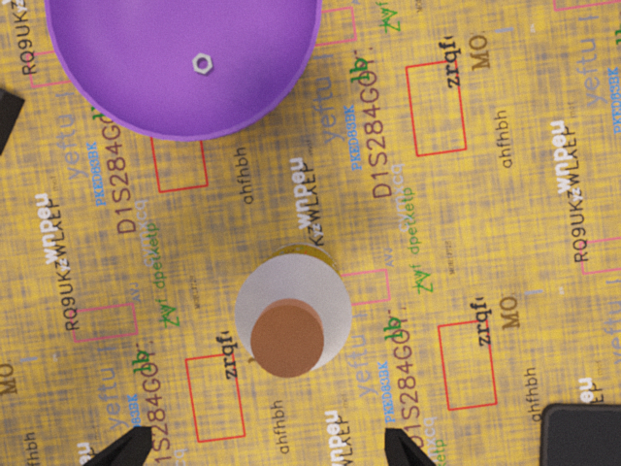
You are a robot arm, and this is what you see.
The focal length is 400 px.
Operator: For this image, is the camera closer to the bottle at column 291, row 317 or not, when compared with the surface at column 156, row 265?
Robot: yes
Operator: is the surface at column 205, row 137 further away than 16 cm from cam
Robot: yes
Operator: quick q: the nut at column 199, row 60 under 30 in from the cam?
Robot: yes
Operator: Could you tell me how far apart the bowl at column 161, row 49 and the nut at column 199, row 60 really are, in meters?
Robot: Approximately 0.030 m.
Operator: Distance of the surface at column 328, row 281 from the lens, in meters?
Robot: About 0.197 m.
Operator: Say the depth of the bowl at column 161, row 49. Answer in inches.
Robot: Roughly 11.4 in.
